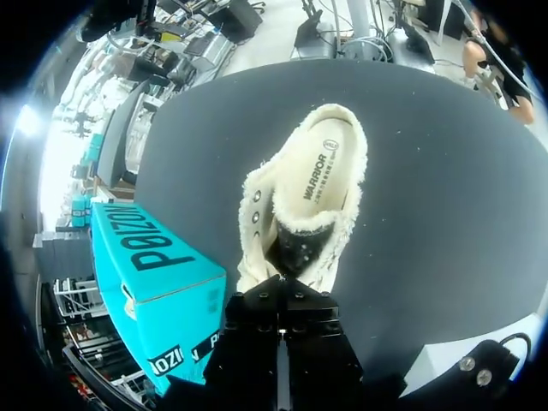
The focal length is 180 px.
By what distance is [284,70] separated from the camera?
23.9cm

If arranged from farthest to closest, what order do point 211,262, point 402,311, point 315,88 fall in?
point 211,262, point 315,88, point 402,311

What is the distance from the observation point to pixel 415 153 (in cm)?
16.3

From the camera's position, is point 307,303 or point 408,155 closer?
point 307,303

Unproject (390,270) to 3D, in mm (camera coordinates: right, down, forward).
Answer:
(127, 68, 173)

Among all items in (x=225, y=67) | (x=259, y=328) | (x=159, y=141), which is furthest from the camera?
(x=225, y=67)

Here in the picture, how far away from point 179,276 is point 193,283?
21 mm

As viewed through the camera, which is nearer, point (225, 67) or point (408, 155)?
point (408, 155)

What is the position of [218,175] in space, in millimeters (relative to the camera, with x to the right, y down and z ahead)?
(-100, -57, 276)

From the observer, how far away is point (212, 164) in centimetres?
28.4

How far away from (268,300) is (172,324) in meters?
0.185

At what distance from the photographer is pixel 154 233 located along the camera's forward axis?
0.933 feet

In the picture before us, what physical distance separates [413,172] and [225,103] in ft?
1.068

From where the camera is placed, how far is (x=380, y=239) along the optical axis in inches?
7.11

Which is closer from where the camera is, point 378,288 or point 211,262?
point 378,288

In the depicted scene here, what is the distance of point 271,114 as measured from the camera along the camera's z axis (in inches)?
9.55

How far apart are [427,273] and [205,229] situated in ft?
1.081

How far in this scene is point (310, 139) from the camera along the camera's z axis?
17.2 centimetres

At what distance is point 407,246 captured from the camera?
0.167 metres

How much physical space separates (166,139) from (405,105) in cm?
49.8

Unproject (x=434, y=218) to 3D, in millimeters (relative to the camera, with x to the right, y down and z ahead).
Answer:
(178, 9, 153)

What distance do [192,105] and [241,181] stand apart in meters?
0.262

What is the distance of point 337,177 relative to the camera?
6.69 inches
